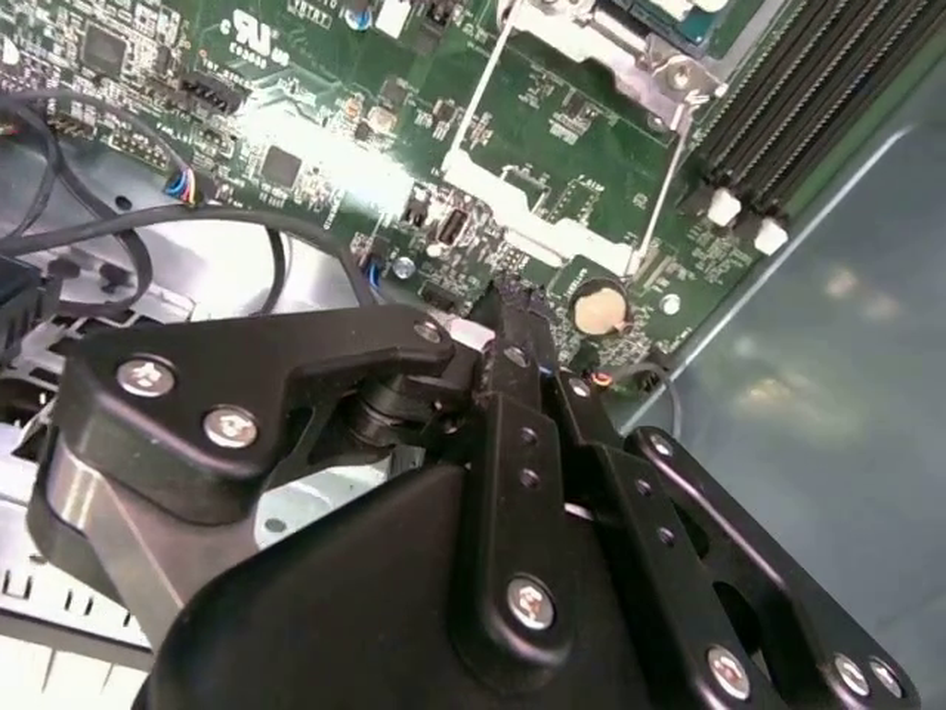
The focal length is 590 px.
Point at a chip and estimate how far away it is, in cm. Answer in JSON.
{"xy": [104, 51], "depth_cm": 17.4}
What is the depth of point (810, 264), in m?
0.20
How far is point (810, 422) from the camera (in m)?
0.23
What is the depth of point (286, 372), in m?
0.08
